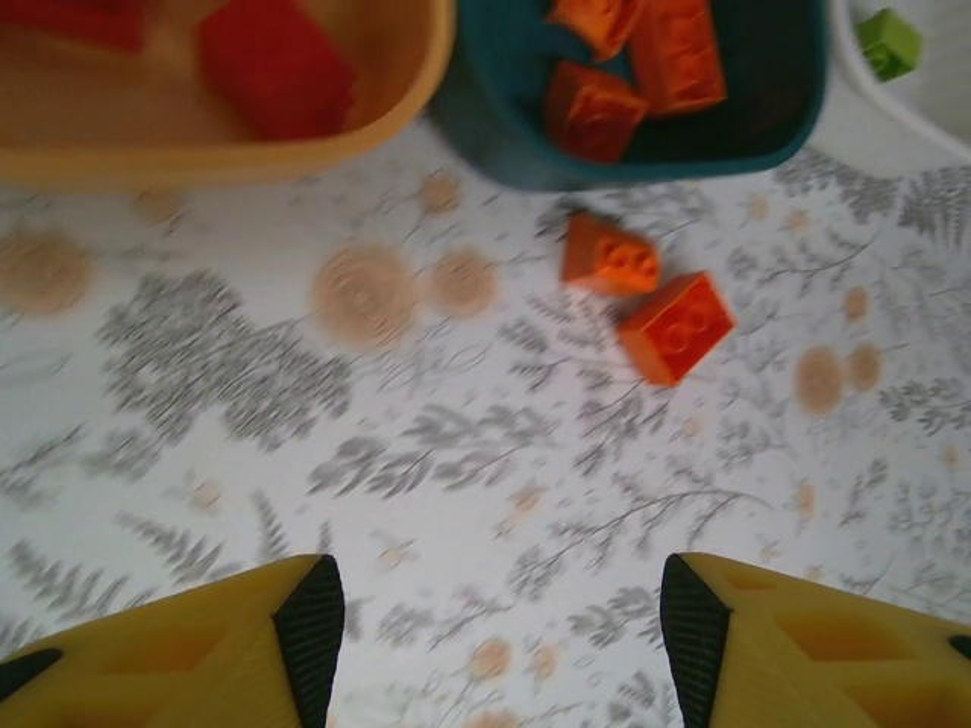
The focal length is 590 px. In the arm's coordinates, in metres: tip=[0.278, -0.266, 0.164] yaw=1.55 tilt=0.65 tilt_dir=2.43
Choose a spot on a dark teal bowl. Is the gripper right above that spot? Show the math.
Dark teal bowl: pixel (501, 144)
Going straight down, the gripper lands at: (332, 466)
Gap right in the image ≈ 0.046 m
Gap up in the image ≈ 0.111 m
Image right, in the arm's axes = (cos(yaw), sin(yaw)) = (cos(1.55), sin(1.55)) = (0.021, 1.000)
Image up, in the arm's axes = (-sin(yaw), cos(yaw)) = (-1.000, 0.021)
Move = gap right * image right + gap up * image up = 0.046 * (0.021, 1.000) + 0.111 * (-1.000, 0.021) = (-0.110, 0.048) m
Target = tip + move = (0.278, -0.266) + (-0.110, 0.048) = (0.168, -0.218) m
Distance to move = sqrt((-0.110)^2 + 0.048^2) = 0.120 m
Lined up (within 0.02 m)? 0.120 >= 0.02, so no
